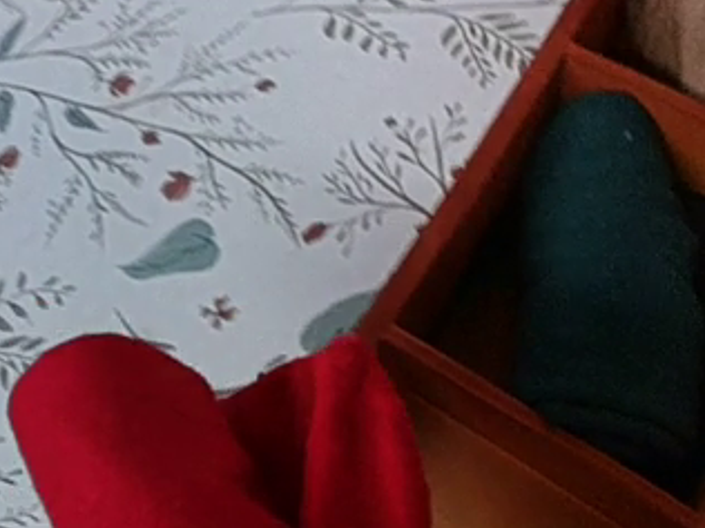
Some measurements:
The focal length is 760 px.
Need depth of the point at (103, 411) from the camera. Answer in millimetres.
89

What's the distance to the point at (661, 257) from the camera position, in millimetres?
163

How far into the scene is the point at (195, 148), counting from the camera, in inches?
10.0

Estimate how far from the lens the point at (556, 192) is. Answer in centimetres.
17.5

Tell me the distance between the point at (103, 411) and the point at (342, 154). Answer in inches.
6.5

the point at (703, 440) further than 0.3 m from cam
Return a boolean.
False

